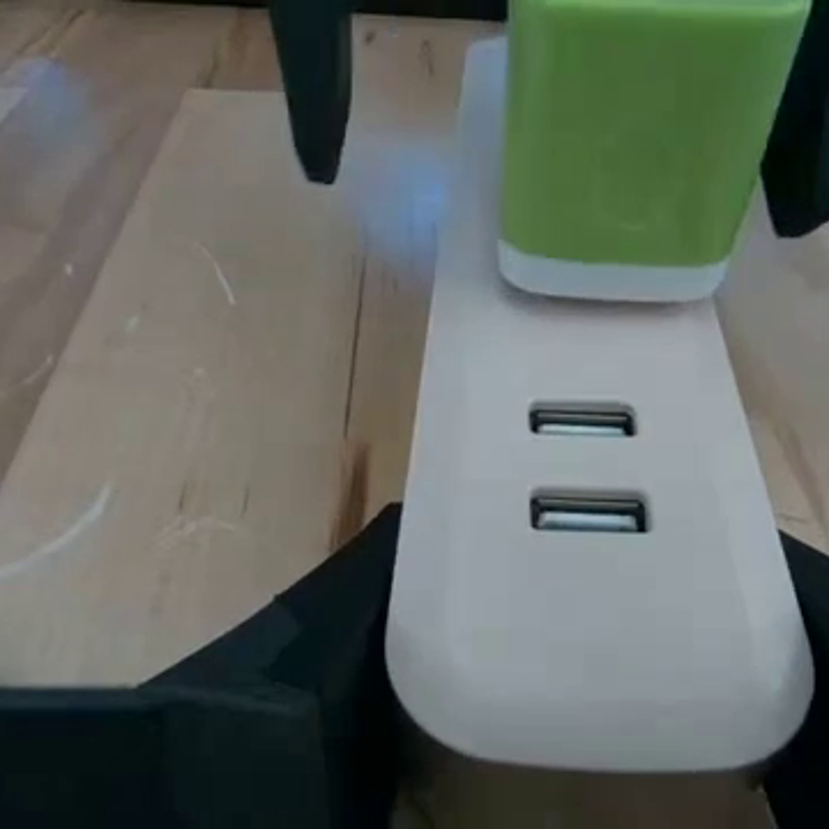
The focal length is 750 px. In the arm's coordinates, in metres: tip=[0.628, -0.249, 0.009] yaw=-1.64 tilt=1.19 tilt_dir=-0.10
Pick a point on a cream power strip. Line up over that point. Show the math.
Cream power strip: at (592, 530)
Spot straight below the gripper: (547, 553)
Offset right in the picture: about 0.001 m
Offset up in the picture: about -0.015 m, after correcting for the viewing angle (in raw pixels, the point is above the landing spot)
Picture right, in the arm's axes = (cos(yaw), sin(yaw)) = (cos(-1.64), sin(-1.64)) = (-0.069, -0.998)
Picture up, in the arm's axes = (-sin(yaw), cos(yaw)) = (0.998, -0.069)
Move = offset right * picture right + offset up * picture up = 0.001 * (-0.069, -0.998) + (-0.015) * (0.998, -0.069) = (-0.015, 0.000) m
Target = tip + move = (0.628, -0.249) + (-0.015, 0.000) = (0.613, -0.249) m
Length of the move = sqrt((-0.015)^2 + 0.000^2) = 0.015 m
Lined up to begin with (within 0.02 m)? 0.015 < 0.02, so yes
